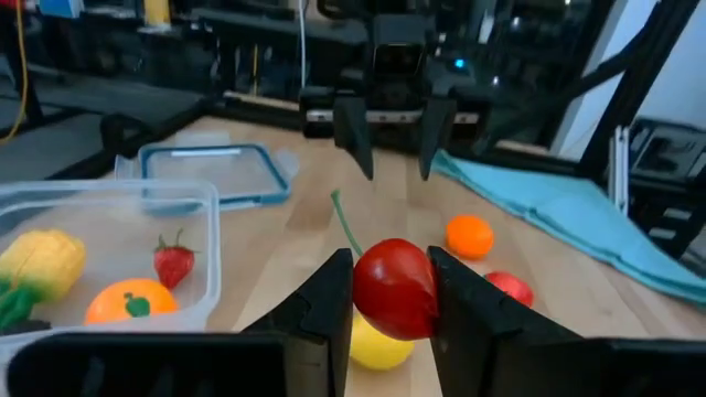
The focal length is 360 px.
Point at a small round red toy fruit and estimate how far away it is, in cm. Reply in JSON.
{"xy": [394, 289], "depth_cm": 8.9}
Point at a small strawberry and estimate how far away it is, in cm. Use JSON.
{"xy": [173, 265], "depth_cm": 29.4}
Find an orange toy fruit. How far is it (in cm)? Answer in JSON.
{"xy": [131, 302], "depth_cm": 22.1}
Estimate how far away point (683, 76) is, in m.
2.781
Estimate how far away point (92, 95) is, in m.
3.017
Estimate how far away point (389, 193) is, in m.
0.511
